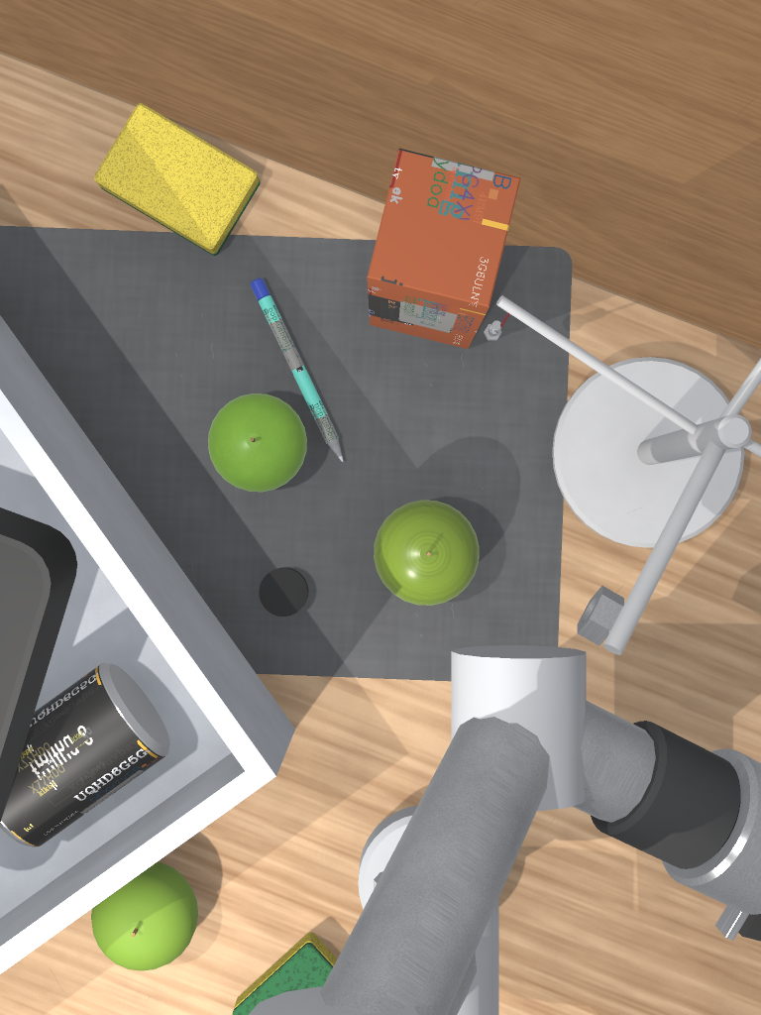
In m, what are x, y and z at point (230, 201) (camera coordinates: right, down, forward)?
(-0.101, -0.205, 0.899)

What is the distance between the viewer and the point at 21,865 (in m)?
0.918

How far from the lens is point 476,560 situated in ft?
2.878

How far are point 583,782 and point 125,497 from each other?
0.380 meters

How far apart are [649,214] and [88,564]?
105.9cm

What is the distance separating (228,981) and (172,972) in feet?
0.127

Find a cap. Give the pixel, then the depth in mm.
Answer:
[283,592], 909 mm

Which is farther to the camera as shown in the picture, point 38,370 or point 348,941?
point 38,370

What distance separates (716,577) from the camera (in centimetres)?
92.3

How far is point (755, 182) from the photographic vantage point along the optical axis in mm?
1726

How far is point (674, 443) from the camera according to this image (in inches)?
31.29

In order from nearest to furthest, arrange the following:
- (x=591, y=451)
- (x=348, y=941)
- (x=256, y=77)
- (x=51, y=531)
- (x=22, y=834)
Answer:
(x=348, y=941)
(x=51, y=531)
(x=22, y=834)
(x=591, y=451)
(x=256, y=77)

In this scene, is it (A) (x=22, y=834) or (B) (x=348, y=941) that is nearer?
(B) (x=348, y=941)

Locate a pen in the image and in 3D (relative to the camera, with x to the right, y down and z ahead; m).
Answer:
(296, 366), at (-0.057, -0.096, 0.914)

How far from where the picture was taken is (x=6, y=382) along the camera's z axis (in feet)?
2.574

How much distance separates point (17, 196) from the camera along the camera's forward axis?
0.925m

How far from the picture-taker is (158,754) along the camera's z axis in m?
0.864

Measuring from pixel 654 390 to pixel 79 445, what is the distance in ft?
1.264

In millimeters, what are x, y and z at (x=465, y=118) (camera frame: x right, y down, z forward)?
(109, -501, 1727)
